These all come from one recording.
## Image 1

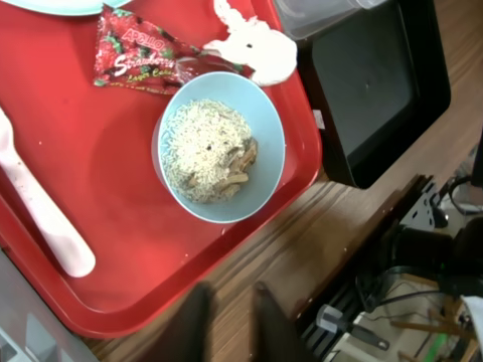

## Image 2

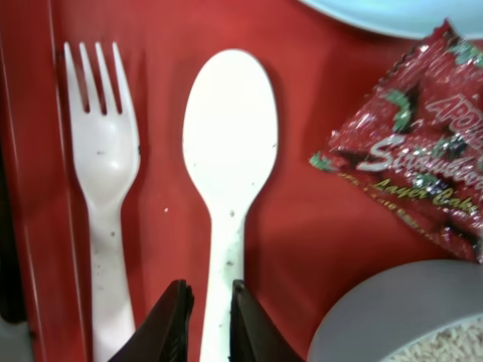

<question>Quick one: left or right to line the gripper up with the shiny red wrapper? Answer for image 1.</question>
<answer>left</answer>
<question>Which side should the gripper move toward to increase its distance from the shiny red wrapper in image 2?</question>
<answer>left</answer>
